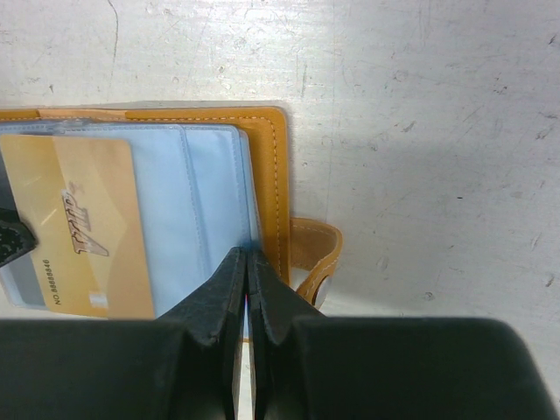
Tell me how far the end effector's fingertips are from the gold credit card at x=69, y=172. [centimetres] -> 7.5
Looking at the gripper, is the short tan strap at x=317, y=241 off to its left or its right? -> right
